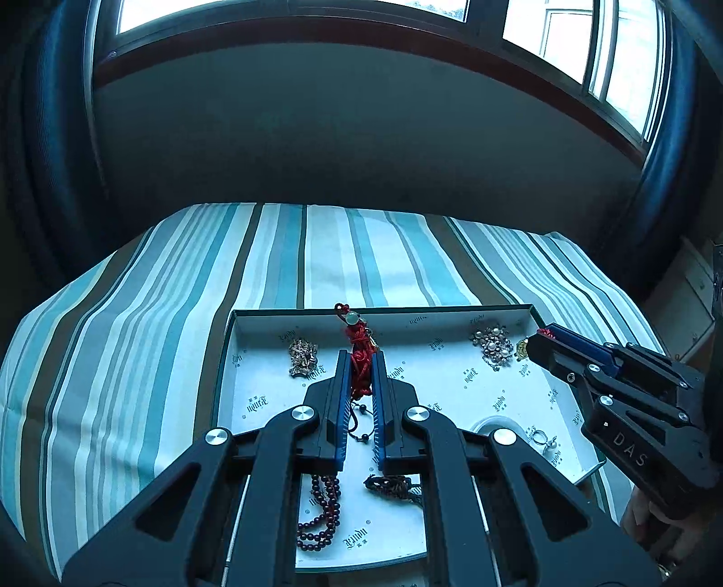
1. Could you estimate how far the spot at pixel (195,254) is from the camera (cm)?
35.8
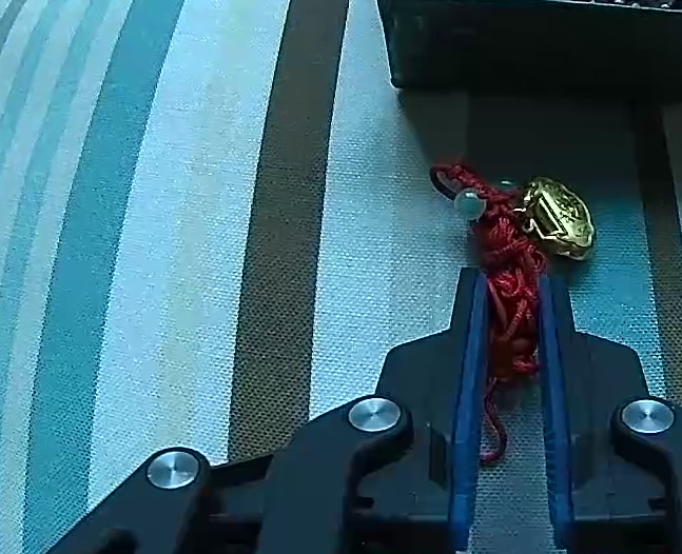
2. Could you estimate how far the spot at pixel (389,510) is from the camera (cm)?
7.6
